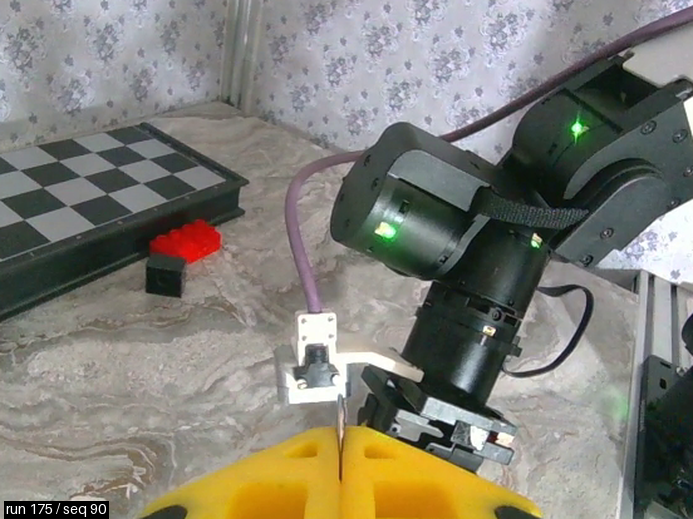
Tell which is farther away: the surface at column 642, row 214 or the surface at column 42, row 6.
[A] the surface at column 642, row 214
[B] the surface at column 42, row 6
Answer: [B]
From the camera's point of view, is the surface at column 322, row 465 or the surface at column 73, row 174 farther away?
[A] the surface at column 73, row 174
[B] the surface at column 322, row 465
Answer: [A]
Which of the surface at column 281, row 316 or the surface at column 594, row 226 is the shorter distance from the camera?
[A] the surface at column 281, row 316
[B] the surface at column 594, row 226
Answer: [B]
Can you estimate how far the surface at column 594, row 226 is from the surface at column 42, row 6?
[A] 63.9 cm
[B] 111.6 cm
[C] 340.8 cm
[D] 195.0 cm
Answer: [A]
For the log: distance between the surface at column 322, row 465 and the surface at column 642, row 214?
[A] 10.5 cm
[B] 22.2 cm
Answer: [B]
